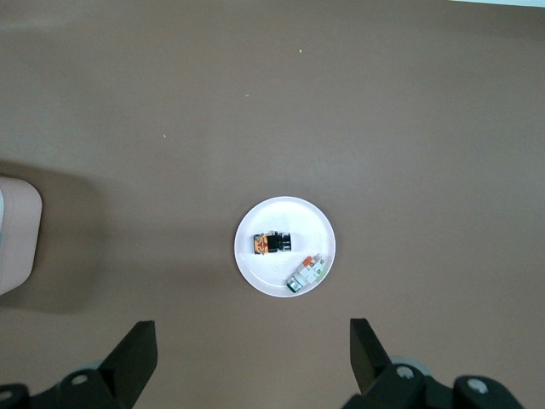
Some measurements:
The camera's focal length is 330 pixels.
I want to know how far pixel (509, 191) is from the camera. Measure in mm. About 632 mm from the camera.
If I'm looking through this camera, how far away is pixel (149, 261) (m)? 0.603 m.
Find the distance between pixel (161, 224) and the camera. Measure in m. Estimated at 0.602 m.
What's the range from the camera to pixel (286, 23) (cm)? Maybe 59.9 cm.
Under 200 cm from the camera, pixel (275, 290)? yes
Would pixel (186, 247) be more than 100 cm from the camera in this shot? no
